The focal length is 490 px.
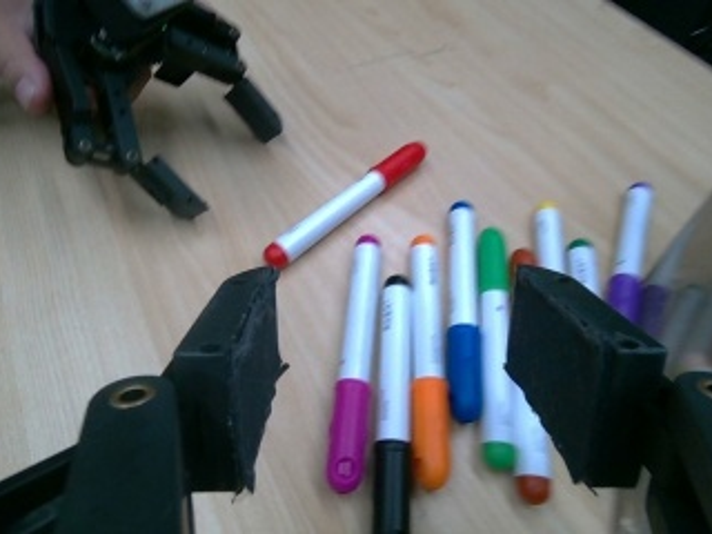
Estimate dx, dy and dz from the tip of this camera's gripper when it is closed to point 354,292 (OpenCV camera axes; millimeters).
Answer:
(-9, 7, 140)

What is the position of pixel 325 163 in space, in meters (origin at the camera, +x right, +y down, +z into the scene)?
(-0.020, -0.070, 0.325)

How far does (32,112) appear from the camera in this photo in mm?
245

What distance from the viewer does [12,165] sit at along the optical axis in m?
0.30

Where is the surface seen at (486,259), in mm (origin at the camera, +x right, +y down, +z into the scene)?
(73, -4, 271)

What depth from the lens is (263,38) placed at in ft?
1.33

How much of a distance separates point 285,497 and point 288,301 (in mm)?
97

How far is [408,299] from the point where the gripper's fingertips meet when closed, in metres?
0.14

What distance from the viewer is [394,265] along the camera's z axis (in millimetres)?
280

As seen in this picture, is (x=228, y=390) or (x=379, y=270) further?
(x=379, y=270)

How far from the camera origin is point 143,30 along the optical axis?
0.23 metres

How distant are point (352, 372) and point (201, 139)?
7.84 inches

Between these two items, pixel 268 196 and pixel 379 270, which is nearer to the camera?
pixel 379 270

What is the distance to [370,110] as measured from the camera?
362 millimetres

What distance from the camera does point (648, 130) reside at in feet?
1.24

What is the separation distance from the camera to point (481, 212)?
1.021 feet

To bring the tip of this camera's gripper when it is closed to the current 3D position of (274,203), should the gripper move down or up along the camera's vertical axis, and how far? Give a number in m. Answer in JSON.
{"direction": "up", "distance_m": 0.046}

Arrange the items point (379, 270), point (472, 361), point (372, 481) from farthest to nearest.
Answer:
point (379, 270)
point (472, 361)
point (372, 481)

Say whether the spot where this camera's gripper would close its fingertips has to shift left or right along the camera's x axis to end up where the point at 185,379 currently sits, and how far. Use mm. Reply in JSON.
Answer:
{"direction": "left", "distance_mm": 33}

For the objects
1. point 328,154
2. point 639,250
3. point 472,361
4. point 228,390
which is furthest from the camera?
point 328,154

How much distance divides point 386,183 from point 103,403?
0.831ft

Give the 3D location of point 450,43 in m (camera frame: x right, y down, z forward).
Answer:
(0.083, -0.197, 0.425)

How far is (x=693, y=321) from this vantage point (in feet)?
0.67

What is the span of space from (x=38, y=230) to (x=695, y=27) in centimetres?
177.9

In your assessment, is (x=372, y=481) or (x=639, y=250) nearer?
(x=372, y=481)

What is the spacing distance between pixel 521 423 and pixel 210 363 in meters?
0.19

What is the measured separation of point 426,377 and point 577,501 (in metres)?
0.09
